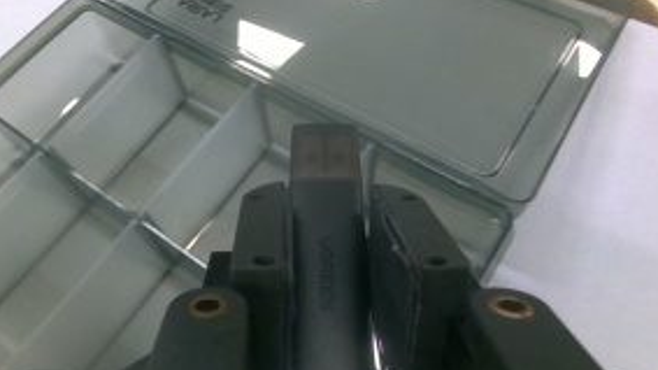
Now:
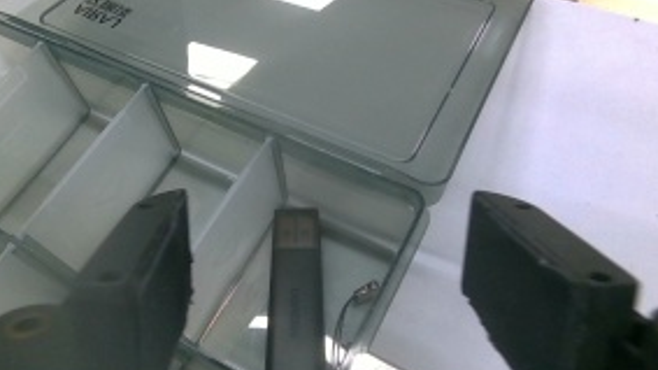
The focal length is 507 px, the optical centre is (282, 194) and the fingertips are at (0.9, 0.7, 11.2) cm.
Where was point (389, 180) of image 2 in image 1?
[476, 193]
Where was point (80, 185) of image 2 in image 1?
[191, 172]
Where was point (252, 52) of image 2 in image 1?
[343, 54]
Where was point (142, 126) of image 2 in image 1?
[246, 122]
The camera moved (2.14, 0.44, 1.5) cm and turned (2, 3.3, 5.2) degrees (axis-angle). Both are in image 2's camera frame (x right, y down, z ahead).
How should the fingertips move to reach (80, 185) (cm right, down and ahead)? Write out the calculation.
In image 1: (191, 172)
Lens distortion: small
Without the rotation = (191, 172) rotated by (-2, -3.3, -5.2) degrees = (160, 199)
Disparity in x = 160 − 80 = 80 px
Pixels from centre = 160 − 282 = -122 px
Depth = (focal length × move right − pixels from centre × move ahead) ÷ disparity = (507 × 2.14 − (-122) × 1.5) ÷ 80 = (1084.98 − (-183)) ÷ 80 = 1267.98 ÷ 80 = 15.8 cm
Right of the camera = (x − centre x) × depth ÷ focal length = (80 − 282) × 15.8 ÷ 507 = -6.3 cm
Down from the camera = (y − centre y) × depth ÷ focal length = (185 − 194) × 15.8 ÷ 507 = -0.3 cm
Offset = (right, down, depth) − fingertips = (-6.3, -0.3, 15.8) − (0.9, 0.7, 11.2) = (-7.2, -1.0, 4.6) cm
Between the fingers? no
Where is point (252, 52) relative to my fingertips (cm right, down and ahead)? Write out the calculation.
In image 1: (343, 54)
Lens distortion: small
Without the rotation = (343, 54) rotated by (-2, -3.3, -5.2) degrees = (301, 70)
Disparity in x = 301 − 252 = 49 px
Pixels from centre = 301 − 282 = 19 px
Depth = (focal length × move right − pixels from centre × move ahead) ÷ disparity = (507 × 2.14 − 19 × 1.5) ÷ 49 = (1084.98 − 28.5) ÷ 49 = 1056.48 ÷ 49 = 21.6 cm
Right of the camera = (x − centre x) × depth ÷ focal length = (252 − 282) × 21.6 ÷ 507 = -1.3 cm
Down from the camera = (y − centre y) × depth ÷ focal length = (52 − 194) × 21.6 ÷ 507 = -6.0 cm
Offset = (right, down, depth) − fingertips = (-1.3, -6.0, 21.6) − (0.9, 0.7, 11.2) = (-2.2, -6.7, 10.4) cm
Between the fingers? no
